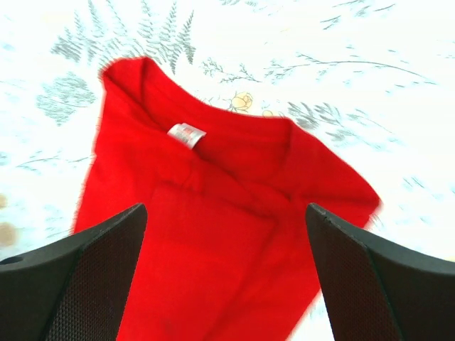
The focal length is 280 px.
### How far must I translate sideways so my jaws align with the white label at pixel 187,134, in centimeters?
Left: 3.7cm

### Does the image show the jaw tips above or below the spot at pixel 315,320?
Above

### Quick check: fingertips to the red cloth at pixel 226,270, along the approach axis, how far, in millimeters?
19mm

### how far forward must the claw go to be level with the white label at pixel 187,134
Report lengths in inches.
4.6in

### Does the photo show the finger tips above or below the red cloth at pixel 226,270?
Above

